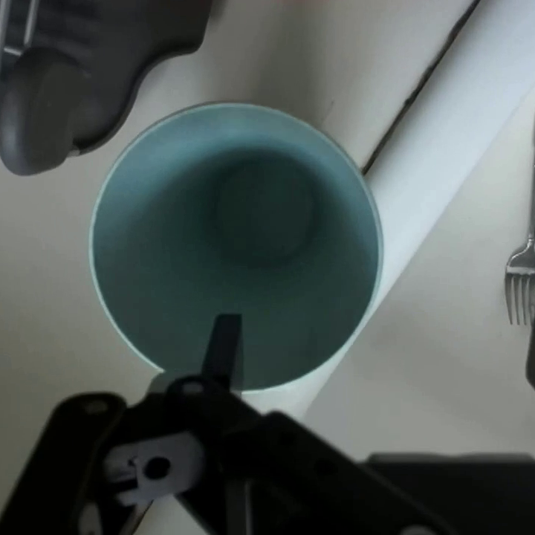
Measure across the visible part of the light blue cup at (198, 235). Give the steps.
True size ≈ 8.7 cm
Opposite edges: (94, 210), (378, 278)
Apparent size = √((378 − 94)² + (278 − 210)²) = 292 px
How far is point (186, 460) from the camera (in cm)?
11.5
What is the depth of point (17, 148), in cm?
15.3
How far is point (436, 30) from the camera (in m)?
0.264
